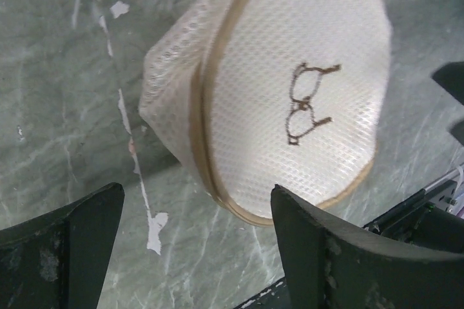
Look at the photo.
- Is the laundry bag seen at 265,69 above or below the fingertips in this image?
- In the image, the laundry bag seen at 265,69 is above the fingertips.
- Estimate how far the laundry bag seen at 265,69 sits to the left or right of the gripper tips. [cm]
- I'd say 4cm right.
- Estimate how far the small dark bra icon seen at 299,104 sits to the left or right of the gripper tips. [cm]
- I'd say 6cm right.
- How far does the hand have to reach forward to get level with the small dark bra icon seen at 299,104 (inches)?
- I'd say 2in.
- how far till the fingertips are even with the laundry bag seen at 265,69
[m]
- 0.05m or so.
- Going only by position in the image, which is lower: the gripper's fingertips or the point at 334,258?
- The point at 334,258 is lower in the image.
